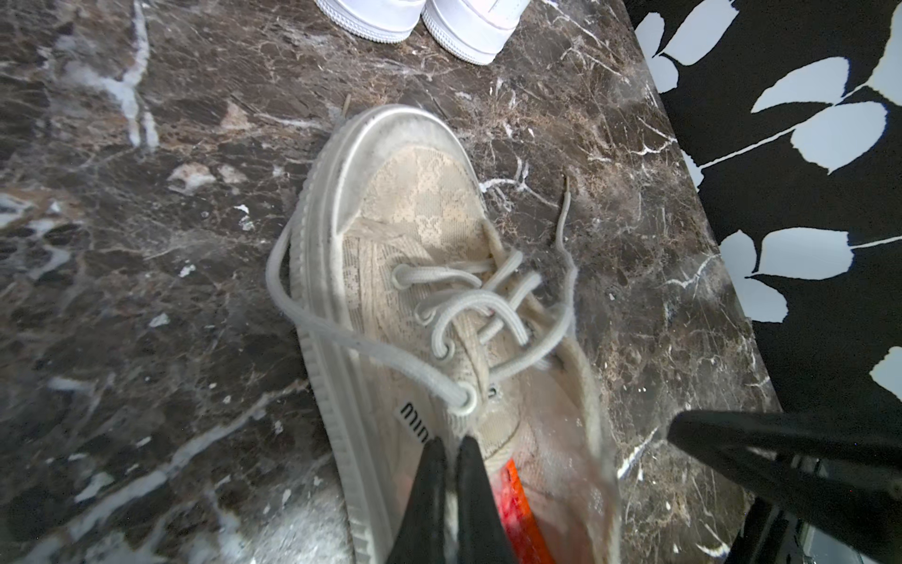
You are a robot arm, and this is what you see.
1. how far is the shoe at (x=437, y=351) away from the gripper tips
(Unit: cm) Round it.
Straight-line range from the fingertips to the shoe at (x=437, y=351): 3 centimeters.
